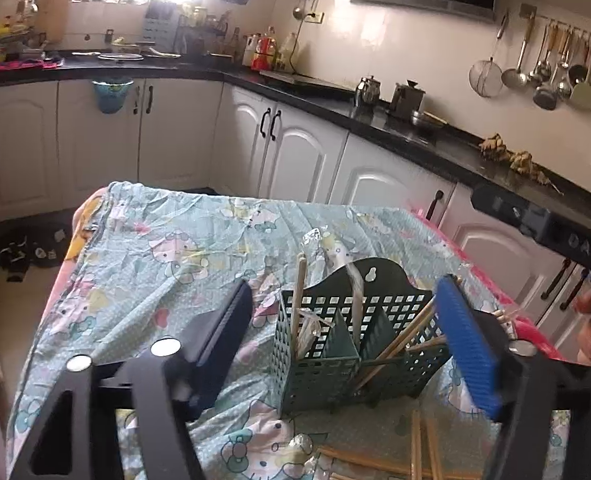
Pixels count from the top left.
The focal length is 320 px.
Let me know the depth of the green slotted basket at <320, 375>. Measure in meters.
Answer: Close to 0.272 m.
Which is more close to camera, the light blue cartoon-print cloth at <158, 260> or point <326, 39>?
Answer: The light blue cartoon-print cloth at <158, 260> is nearer the lens.
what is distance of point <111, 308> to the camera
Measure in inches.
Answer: 14.3 in from the camera.
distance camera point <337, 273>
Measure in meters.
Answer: It's 0.302 m away.
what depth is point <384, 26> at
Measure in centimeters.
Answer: It's about 131.0 cm away.
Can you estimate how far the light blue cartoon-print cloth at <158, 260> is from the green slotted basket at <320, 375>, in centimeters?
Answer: ~31.3 cm
